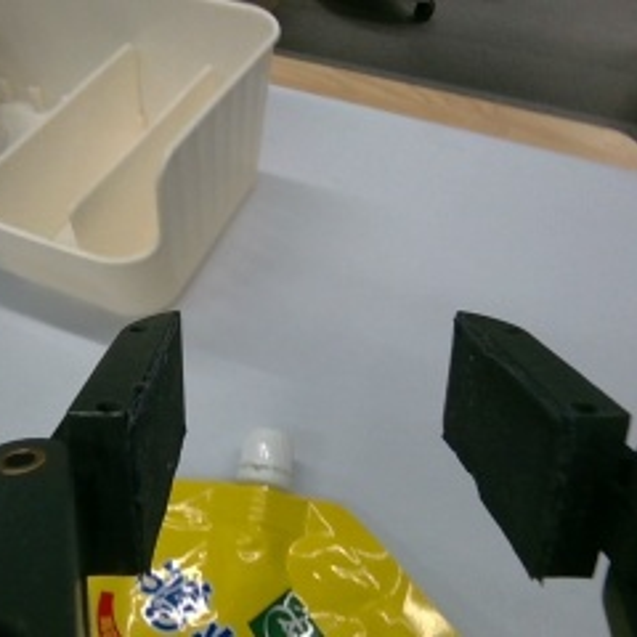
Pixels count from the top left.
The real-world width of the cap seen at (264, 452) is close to 0.019 m.
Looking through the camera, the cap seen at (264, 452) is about 0.212 m away.
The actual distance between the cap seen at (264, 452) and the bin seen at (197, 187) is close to 0.113 m.
